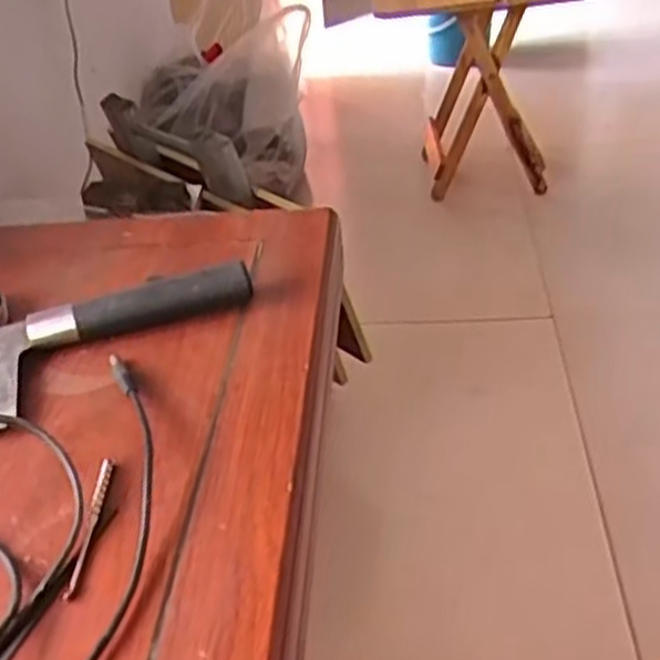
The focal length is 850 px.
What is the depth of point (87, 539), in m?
0.341
